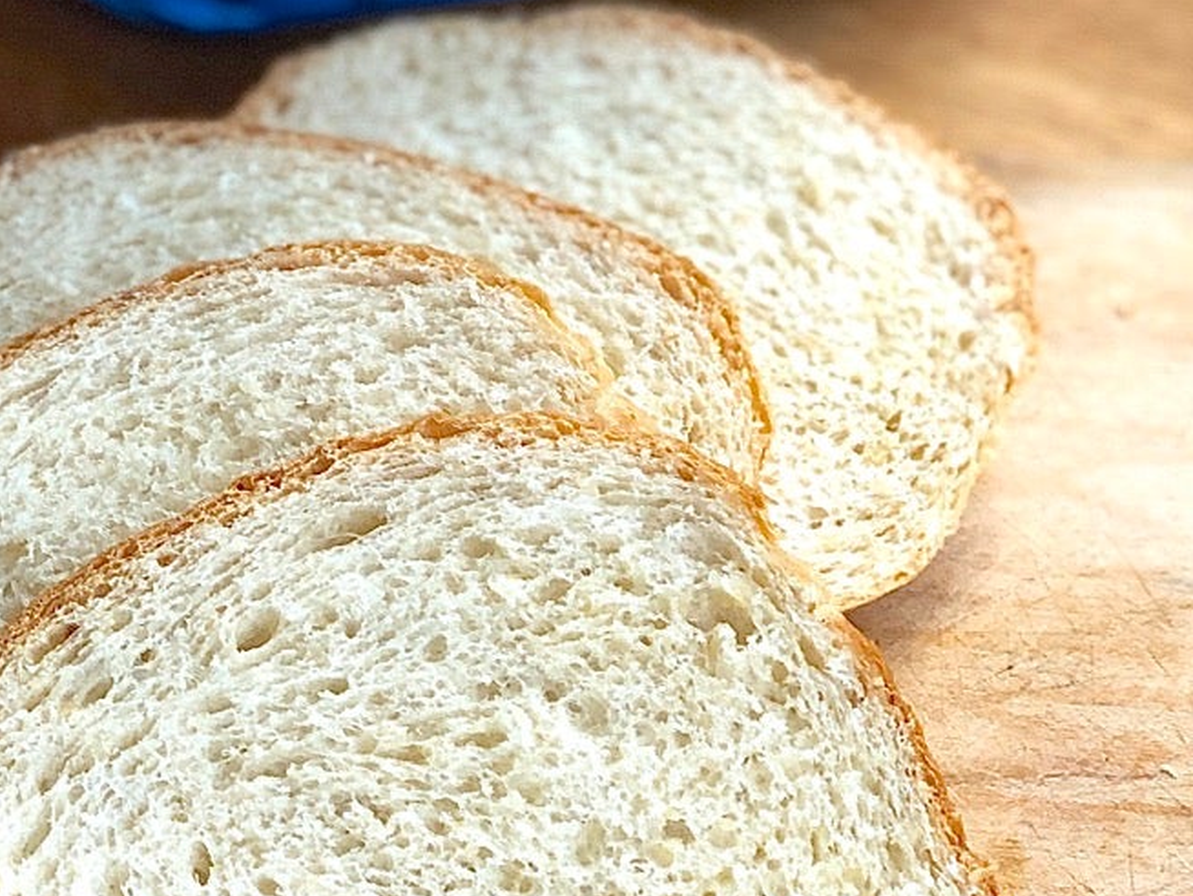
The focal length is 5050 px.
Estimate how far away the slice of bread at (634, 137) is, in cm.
57.9
